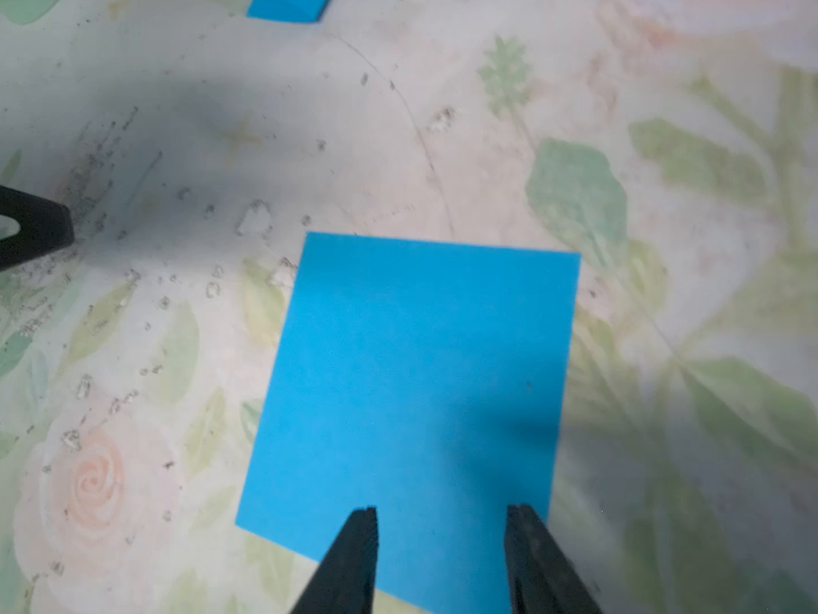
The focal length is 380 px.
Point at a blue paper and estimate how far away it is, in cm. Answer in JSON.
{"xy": [411, 414], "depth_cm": 14.6}
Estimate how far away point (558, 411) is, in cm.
13.0
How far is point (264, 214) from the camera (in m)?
0.192
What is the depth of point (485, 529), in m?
0.129
